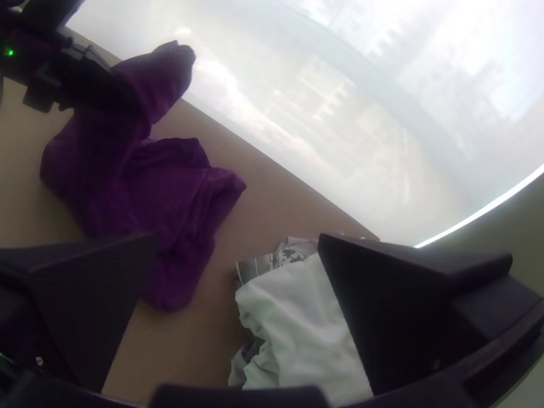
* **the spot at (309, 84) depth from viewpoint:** 588 mm
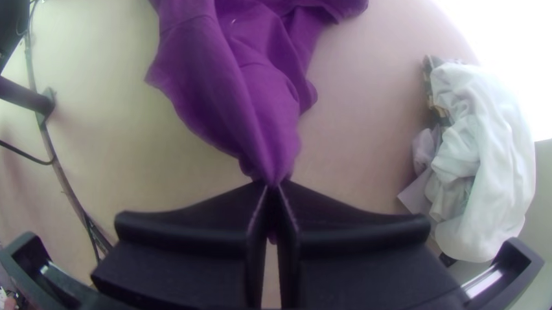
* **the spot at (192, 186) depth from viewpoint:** 230 mm
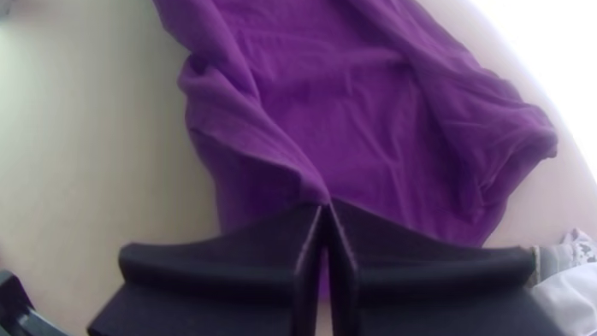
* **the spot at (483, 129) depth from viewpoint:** 219 mm
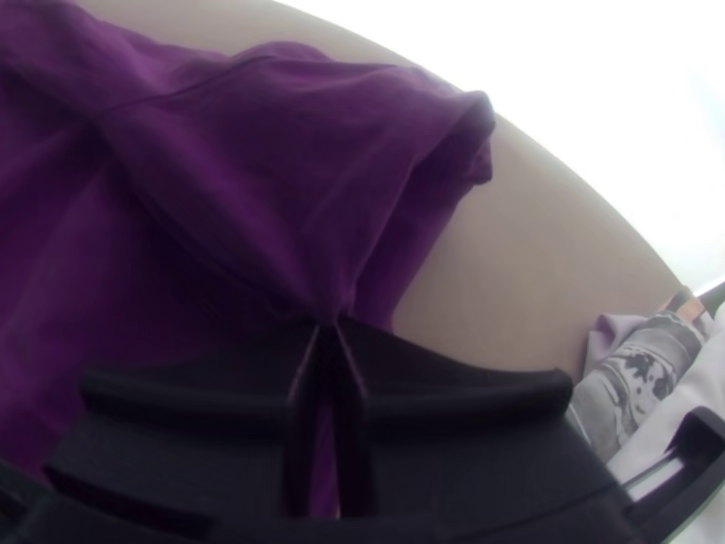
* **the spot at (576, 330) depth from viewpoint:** 185 mm
